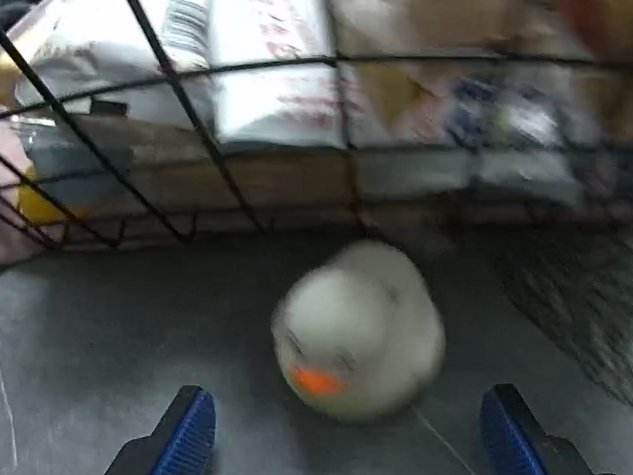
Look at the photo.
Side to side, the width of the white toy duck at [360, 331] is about 4.3 cm.
